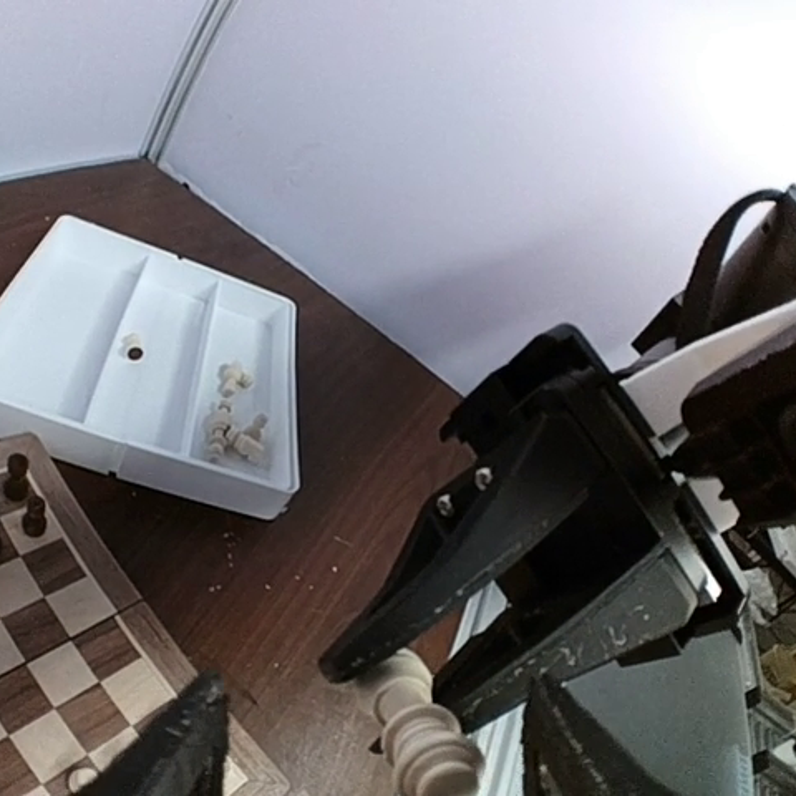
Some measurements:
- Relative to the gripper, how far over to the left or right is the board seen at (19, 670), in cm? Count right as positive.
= -18.9
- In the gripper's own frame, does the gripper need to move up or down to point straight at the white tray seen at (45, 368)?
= down
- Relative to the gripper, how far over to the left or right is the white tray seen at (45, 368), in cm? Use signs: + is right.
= -27.2
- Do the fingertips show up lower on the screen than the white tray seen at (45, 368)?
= yes
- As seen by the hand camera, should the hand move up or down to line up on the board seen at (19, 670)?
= down
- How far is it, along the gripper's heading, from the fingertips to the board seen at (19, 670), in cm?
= 9.2
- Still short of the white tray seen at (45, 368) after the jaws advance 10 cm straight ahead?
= yes
